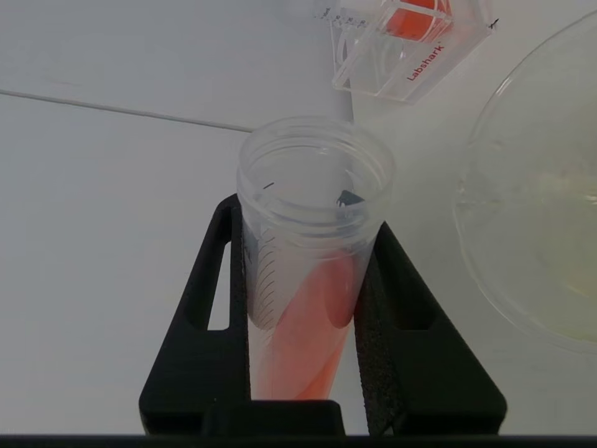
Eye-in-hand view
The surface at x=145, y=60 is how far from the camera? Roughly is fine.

15 inches

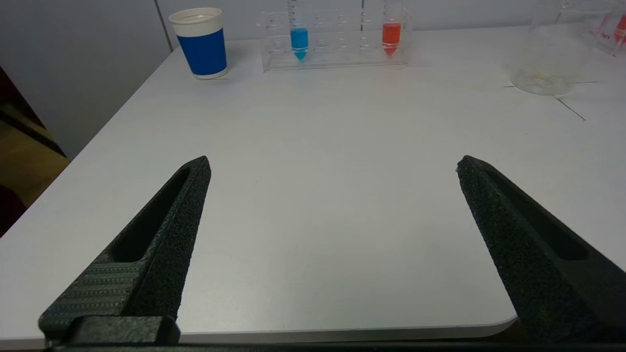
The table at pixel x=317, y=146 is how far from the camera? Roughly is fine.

14 inches

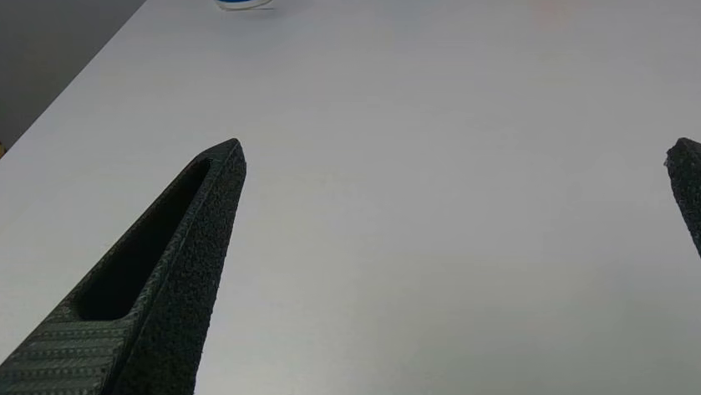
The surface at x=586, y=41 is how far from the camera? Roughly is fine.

16 inches

